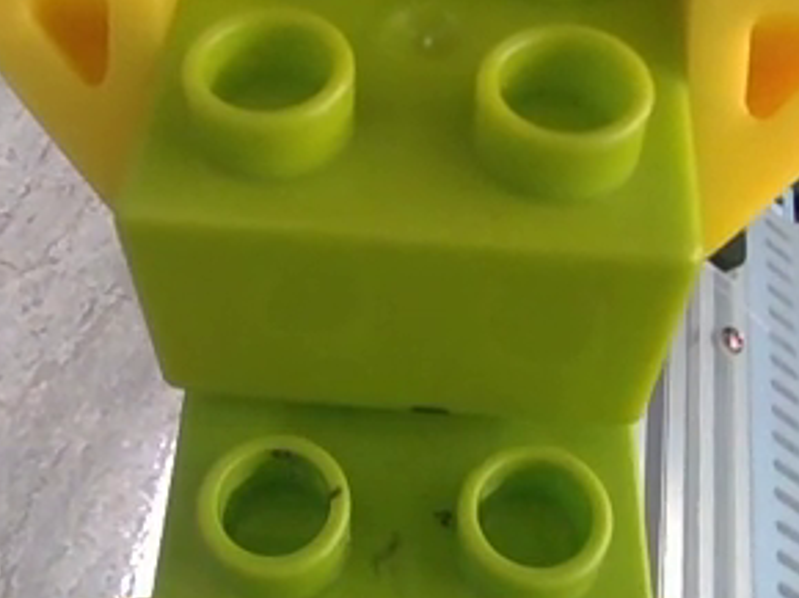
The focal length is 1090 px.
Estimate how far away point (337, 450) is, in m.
0.07
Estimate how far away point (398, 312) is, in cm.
6.3
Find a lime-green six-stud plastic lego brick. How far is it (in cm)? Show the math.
Position in the image: (411, 191)
Edges: (155, 114), (688, 147)
Size in the image = √((688 - 155)² + (147 - 114)²) = 534 px
Real size ≈ 3.1 cm
Depth = focal length × real size / size in the image = 1090 × 3.1 / 534 = 6.3 cm
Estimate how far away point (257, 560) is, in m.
0.06
